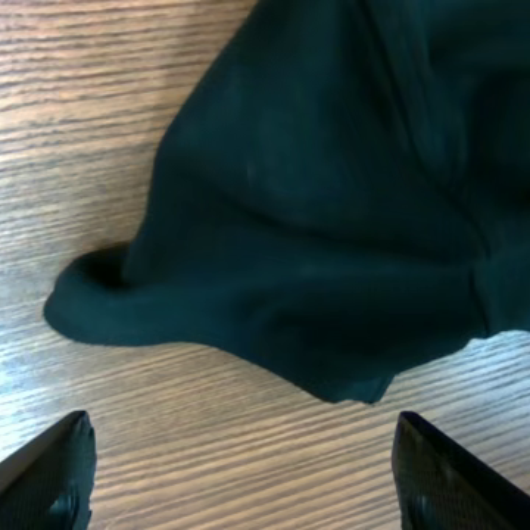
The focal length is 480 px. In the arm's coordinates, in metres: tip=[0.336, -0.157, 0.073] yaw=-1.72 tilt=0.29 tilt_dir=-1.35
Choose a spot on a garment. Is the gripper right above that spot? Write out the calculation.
Garment: at (435, 174)
Spot straight below the gripper: (186, 287)
Offset right in the picture ≈ 0.094 m
Offset up in the picture ≈ 0.035 m
Picture right, in the arm's axes = (cos(yaw), sin(yaw)) = (cos(-1.72), sin(-1.72)) = (-0.149, -0.989)
Picture up, in the arm's axes = (-sin(yaw), cos(yaw)) = (0.989, -0.149)
Move = offset right * picture right + offset up * picture up = 0.094 * (-0.149, -0.989) + 0.035 * (0.989, -0.149) = (0.021, -0.098) m
Target = tip + move = (0.336, -0.157) + (0.021, -0.098) = (0.357, -0.255) m
Length of the move = sqrt(0.021^2 + (-0.098)^2) = 0.100 m
Lined up (within 0.02 m)? 0.100 >= 0.02, so no
